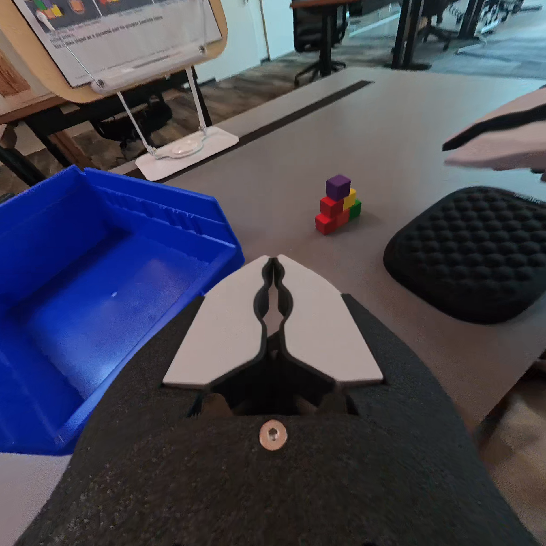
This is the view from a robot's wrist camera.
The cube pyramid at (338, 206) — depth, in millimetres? 282
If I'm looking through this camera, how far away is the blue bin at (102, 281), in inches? 12.6
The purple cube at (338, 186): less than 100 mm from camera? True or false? false
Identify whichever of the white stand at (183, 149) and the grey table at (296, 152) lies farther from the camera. white stand
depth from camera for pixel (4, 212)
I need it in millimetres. 291
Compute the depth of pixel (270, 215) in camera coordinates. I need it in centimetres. 34.7
